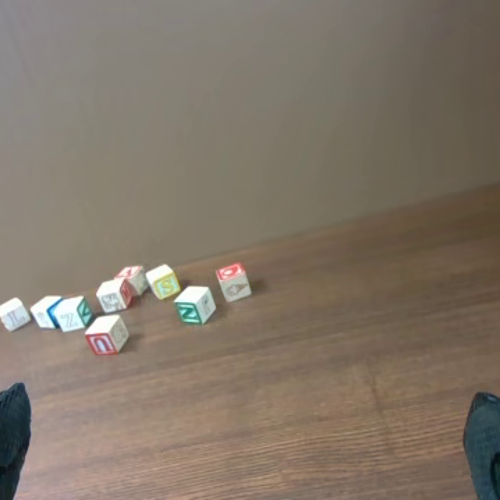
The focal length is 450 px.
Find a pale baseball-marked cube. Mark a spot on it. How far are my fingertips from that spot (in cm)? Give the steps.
Where the fingertips would meet: pixel (246, 414), depth ≈ 9.5 cm
Pale baseball-marked cube: pixel (194, 304), depth ≈ 47.6 cm
Forward = object depth - fingertip depth = 47.6 - 9.5 = 38.1 cm
Right of the fingertips ≈ -5.6 cm
Down from the fingertips ≈ 2.4 cm
Total distance = √(forward² + right² + down²) = √(38.1² + (-5.6)² + 2.4²) = 38.6 cm
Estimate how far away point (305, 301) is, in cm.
46.6
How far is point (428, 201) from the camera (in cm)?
60.0
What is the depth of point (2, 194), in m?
0.599
